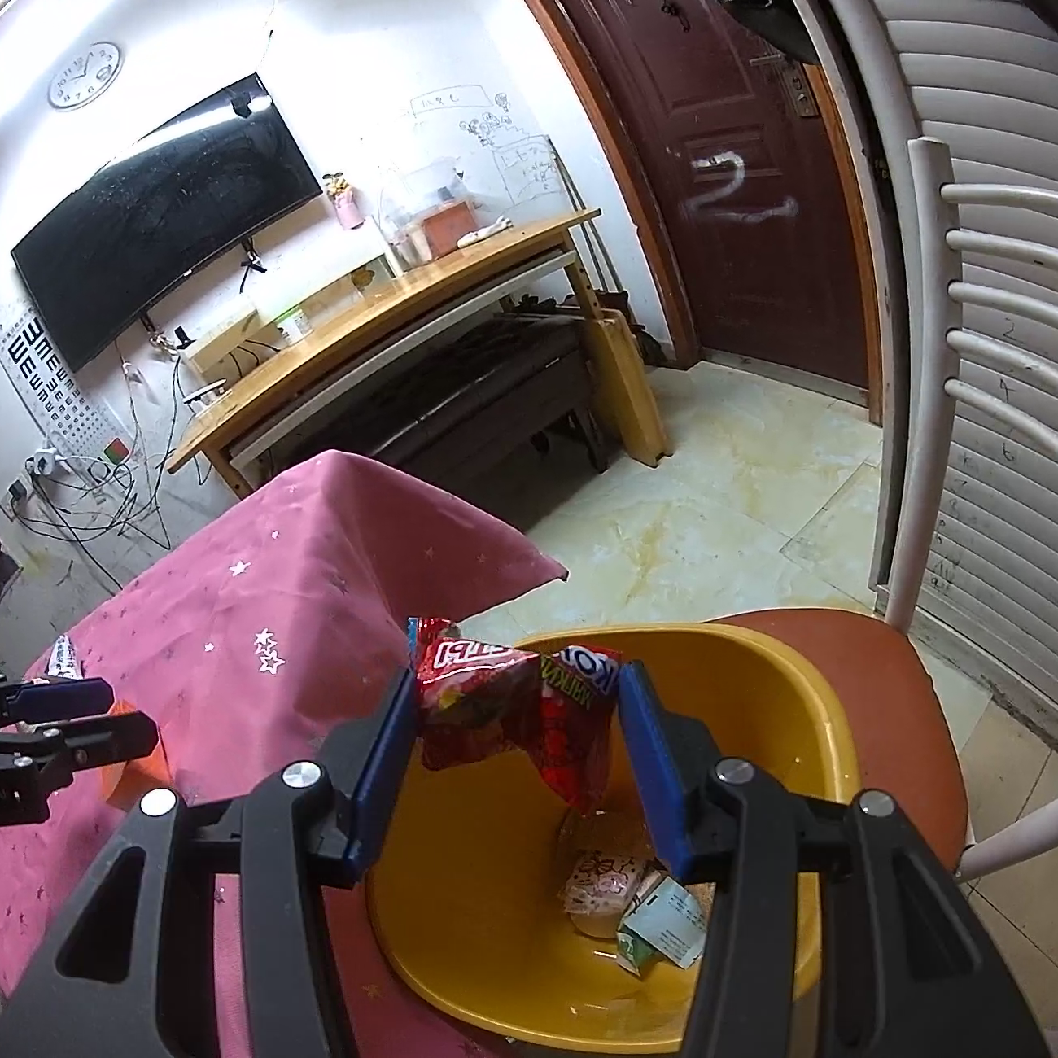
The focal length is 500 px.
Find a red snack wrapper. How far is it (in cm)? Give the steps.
Position in the image: (488, 699)
Edges: (420, 698), (609, 733)
Apparent size = √((609 - 420)² + (733 - 698)²) = 192 px
Actual size ≈ 4.6 cm
Distance from the camera = focal length · actual size / apparent size = 500 · 4.6 / 192 = 12.0 cm
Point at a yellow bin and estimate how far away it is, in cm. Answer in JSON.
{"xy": [470, 924], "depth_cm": 25.9}
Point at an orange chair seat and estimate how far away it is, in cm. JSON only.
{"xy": [881, 684], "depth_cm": 35.1}
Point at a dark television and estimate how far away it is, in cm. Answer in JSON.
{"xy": [198, 207], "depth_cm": 98.9}
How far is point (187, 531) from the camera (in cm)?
146.5
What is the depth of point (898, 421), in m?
0.526
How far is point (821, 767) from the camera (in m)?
0.172
